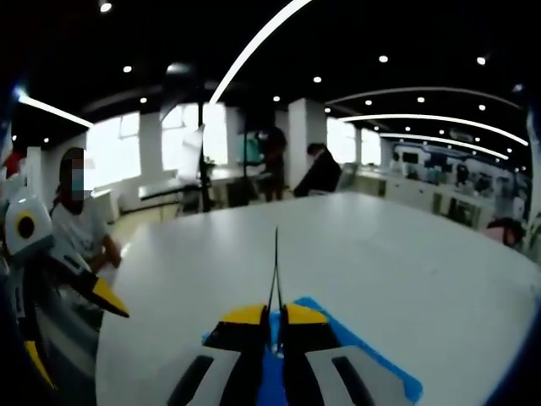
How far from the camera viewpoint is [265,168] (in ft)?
7.717

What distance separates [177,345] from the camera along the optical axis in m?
0.156

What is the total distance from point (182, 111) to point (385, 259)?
13.881ft

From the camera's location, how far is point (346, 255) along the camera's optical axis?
36.3 cm

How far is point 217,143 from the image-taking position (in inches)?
141.68

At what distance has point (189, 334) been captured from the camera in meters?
0.177

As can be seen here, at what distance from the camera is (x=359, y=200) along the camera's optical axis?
0.839m

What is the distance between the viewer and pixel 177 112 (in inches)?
117.82

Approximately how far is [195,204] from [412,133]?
598.6 centimetres

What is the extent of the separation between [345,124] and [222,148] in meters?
3.456

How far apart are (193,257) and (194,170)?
445 mm

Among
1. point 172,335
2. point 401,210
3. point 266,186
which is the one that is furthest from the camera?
point 266,186

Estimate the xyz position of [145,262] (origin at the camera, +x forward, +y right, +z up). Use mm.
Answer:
(326, -288, -103)

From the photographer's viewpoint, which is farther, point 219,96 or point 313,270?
point 219,96

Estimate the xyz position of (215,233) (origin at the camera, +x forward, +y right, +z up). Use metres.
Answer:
(0.486, -0.158, -0.046)

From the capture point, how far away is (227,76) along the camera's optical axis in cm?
215.7

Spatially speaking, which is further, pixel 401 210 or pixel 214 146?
pixel 214 146

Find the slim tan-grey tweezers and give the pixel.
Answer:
[275,262]
